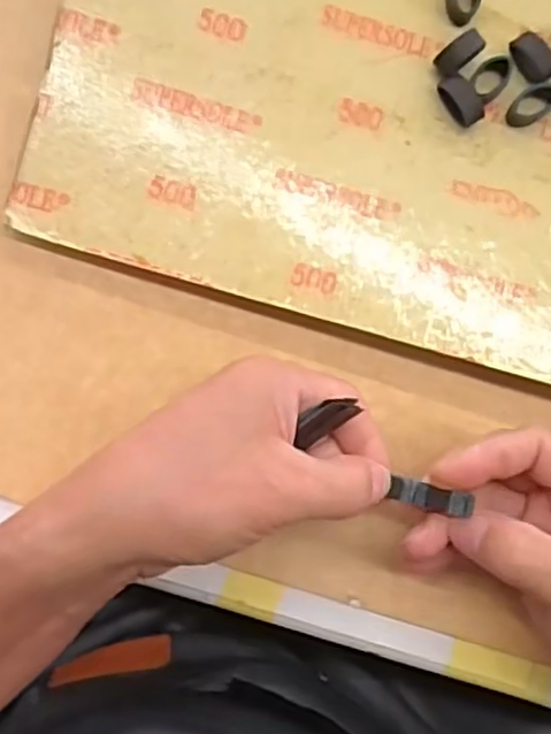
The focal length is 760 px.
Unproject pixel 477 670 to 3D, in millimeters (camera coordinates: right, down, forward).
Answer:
(87, 130, 320)

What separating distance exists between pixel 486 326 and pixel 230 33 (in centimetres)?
16.2

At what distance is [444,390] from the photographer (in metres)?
0.331

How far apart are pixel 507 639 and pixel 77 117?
0.283 metres

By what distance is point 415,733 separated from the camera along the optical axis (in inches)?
17.60

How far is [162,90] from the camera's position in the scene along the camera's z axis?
0.315 meters

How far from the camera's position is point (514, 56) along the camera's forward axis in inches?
12.59

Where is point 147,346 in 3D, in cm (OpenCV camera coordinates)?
(-5.4, -0.9, 32.6)

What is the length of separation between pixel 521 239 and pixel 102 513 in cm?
20.4

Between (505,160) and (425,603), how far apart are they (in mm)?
193

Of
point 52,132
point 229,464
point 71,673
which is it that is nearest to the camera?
point 229,464

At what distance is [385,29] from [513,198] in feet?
0.295

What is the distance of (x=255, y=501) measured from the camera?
24.6 cm

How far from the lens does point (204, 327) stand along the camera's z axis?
1.076 ft

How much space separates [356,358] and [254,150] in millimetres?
97

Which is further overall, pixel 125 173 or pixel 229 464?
pixel 125 173

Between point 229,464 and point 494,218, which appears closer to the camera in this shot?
point 229,464

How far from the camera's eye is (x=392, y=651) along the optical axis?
0.323 metres

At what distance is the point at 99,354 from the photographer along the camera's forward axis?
0.325 metres

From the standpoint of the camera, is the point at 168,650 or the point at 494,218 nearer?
the point at 494,218

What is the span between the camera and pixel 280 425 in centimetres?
26.3

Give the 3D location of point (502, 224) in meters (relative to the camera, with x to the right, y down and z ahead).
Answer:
(0.097, -0.060, 0.319)

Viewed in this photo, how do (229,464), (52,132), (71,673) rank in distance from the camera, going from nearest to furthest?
(229,464)
(52,132)
(71,673)
